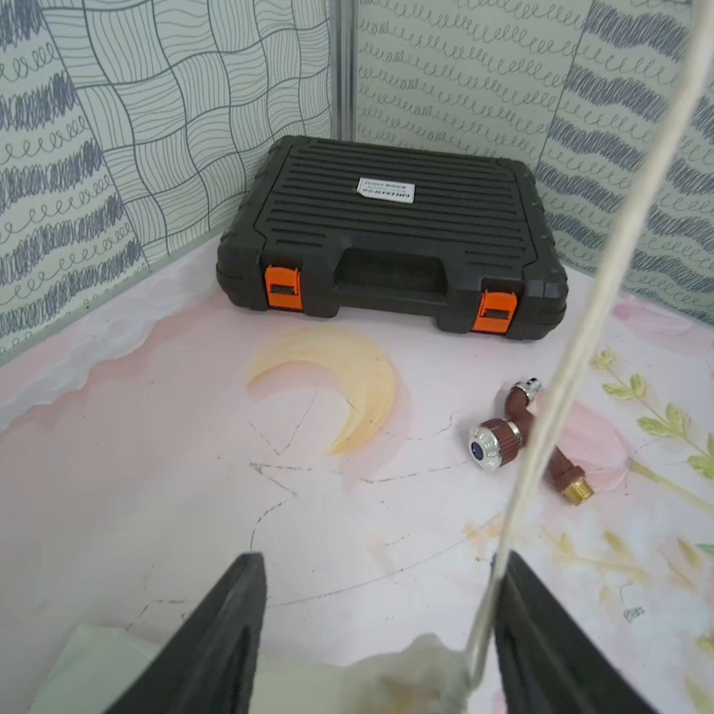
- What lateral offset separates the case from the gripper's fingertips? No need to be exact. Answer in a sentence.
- To line the gripper up with the case, it needs to move 3 cm to the right.
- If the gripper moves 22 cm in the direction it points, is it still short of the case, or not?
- Yes.
